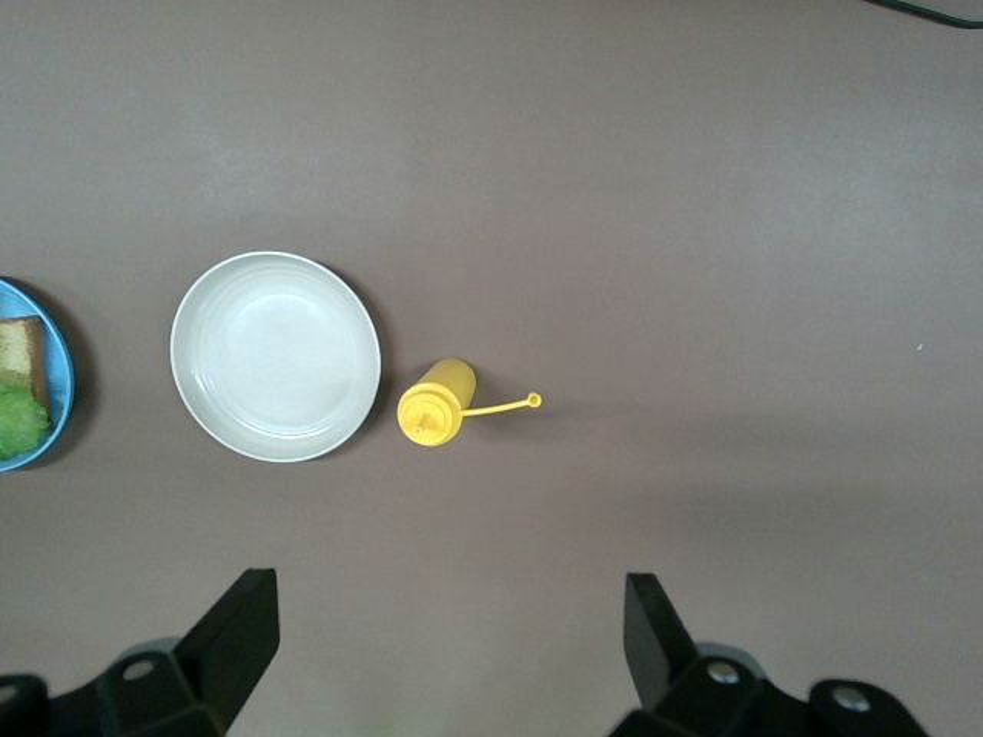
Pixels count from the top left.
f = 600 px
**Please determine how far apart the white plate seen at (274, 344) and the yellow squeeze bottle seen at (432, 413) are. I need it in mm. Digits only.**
229

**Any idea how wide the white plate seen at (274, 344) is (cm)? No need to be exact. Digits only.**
20

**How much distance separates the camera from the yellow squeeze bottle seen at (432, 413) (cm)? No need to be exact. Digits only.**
42

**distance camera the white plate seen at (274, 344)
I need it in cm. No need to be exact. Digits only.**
57

